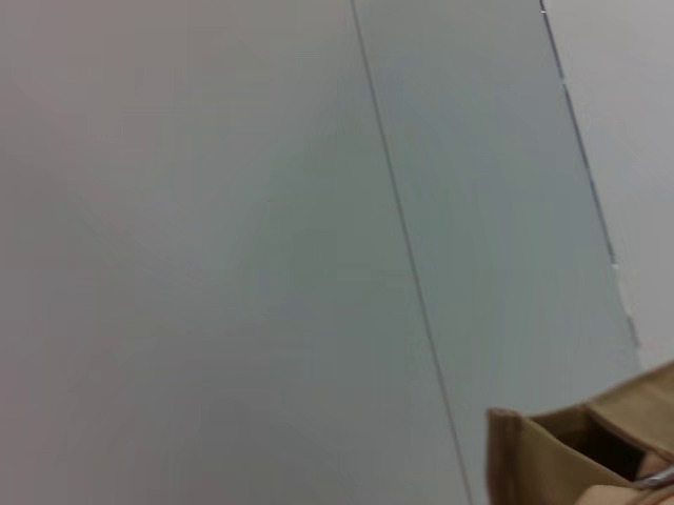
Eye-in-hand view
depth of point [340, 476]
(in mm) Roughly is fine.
559 mm from the camera.

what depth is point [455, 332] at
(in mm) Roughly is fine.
Around 701 mm.

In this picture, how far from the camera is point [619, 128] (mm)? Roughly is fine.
Depth: 950 mm.

